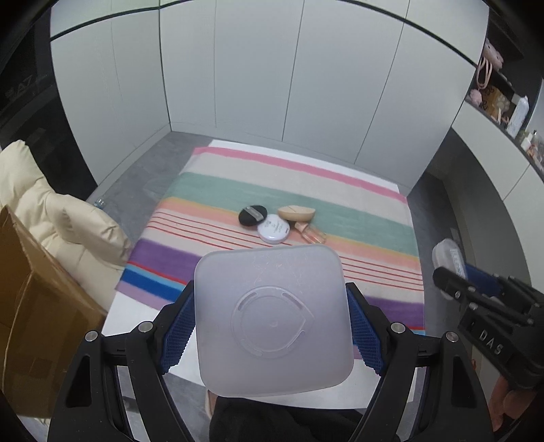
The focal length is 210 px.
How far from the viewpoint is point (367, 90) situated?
2.585ft

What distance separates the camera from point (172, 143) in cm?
126.7

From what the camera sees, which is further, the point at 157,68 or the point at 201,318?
the point at 157,68

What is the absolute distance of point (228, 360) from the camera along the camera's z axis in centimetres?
8.5

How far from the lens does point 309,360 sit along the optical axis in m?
0.09

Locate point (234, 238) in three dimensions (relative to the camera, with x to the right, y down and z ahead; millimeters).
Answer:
(-63, 15, 359)

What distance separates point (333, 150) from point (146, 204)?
1098mm

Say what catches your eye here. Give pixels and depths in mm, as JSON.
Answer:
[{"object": "table", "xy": [143, 313], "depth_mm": 264}, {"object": "frosted square container", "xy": [274, 318], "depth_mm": 94}]

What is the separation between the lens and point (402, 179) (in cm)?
110.2

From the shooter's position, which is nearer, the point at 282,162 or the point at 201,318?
the point at 201,318

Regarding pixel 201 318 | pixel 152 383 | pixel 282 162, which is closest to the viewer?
pixel 152 383

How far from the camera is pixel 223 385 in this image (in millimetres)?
80

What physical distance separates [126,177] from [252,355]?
137.2 centimetres

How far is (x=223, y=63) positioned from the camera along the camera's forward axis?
2.872ft

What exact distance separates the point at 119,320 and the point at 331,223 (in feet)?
1.40

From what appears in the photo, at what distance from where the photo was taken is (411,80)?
24.94 inches

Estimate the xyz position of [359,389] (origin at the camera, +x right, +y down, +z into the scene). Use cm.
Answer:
(13.6, 24.3, 22.7)

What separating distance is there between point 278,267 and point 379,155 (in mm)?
1226
